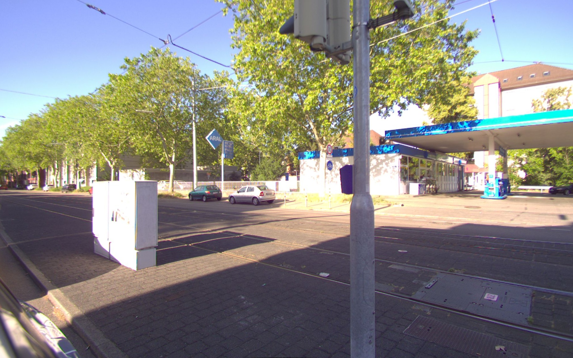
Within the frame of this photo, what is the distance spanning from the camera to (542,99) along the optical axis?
48.5 m

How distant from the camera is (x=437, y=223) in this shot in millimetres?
10767

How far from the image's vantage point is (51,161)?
59665 millimetres

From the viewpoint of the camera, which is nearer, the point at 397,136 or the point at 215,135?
the point at 397,136

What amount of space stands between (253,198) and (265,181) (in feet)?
35.8

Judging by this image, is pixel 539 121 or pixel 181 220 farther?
pixel 539 121

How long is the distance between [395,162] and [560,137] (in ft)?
43.7

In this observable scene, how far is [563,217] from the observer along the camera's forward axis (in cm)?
1173

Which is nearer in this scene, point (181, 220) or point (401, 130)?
point (181, 220)

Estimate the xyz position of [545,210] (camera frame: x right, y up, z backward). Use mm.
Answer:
(12375, -1496, -13970)

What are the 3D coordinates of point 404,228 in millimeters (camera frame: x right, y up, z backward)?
(3559, -1431, -8664)

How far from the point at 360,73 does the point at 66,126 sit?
47939 millimetres

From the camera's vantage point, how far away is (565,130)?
19986 mm

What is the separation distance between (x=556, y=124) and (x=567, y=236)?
1453 centimetres

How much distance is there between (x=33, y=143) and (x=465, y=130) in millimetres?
69952

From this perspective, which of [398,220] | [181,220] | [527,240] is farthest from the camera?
[398,220]

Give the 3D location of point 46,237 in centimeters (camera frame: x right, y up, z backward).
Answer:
(-612, -151, -774)

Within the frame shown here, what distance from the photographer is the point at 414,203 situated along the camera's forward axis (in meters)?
18.6

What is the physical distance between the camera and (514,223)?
1114 cm

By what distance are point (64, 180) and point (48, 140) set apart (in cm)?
3066

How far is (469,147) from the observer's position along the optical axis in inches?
1151

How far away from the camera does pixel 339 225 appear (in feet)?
31.1

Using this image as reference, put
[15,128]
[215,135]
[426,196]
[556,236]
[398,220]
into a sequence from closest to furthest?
[556,236], [398,220], [426,196], [215,135], [15,128]
